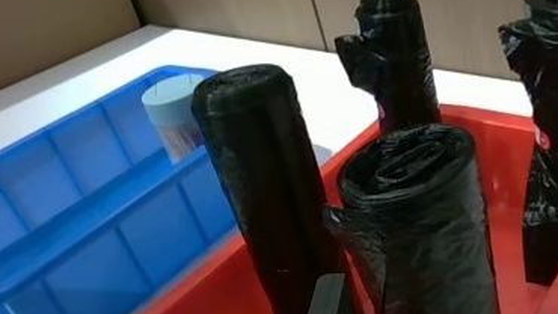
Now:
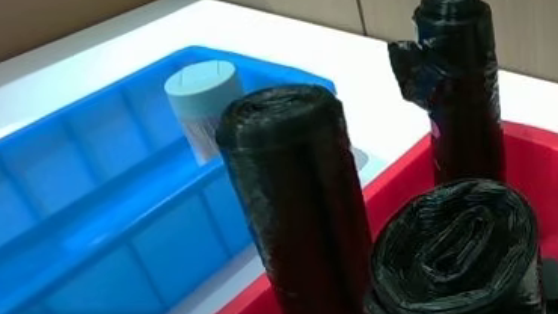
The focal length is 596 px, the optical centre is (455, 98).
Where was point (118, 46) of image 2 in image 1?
[93, 77]
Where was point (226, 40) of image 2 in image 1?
[197, 61]
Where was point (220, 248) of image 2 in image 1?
[199, 236]
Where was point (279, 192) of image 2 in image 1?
[244, 149]
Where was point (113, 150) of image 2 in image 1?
[96, 162]
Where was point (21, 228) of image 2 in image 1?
[13, 237]
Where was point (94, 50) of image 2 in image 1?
[69, 82]
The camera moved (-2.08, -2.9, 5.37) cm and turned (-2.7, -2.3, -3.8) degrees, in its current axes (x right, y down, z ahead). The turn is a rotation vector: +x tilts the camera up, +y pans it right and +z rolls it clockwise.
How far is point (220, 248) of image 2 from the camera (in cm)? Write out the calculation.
In image 1: (199, 236)
Lens distortion: small
Corrected for the turn = (199, 236) rotated by (2.7, 2.3, 3.8) degrees = (222, 189)
Parallax in y = 189 - 248 = -59 px
Pixels from centre = 189 - 98 = 91 px
Depth = (focal length * move down - pixels from centre * move ahead) / parallax = (596 * (-2.9) - 91 * 5.37) / (-59) = (-1728.4 - 488.67) / (-59) = -2217.07 / (-59) = 37.6 cm
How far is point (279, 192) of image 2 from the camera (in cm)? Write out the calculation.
In image 1: (244, 149)
Lens distortion: small
Corrected for the turn = (244, 149) rotated by (2.7, 2.3, 3.8) degrees = (269, 107)
Parallax in y = 107 - 192 = -85 px
Pixels from centre = 107 - 98 = 9 px
Depth = (focal length * move down - pixels from centre * move ahead) / parallax = (596 * (-2.9) - 9 * 5.37) / (-85) = (-1728.4 - 48.33) / (-85) = -1776.73 / (-85) = 20.9 cm
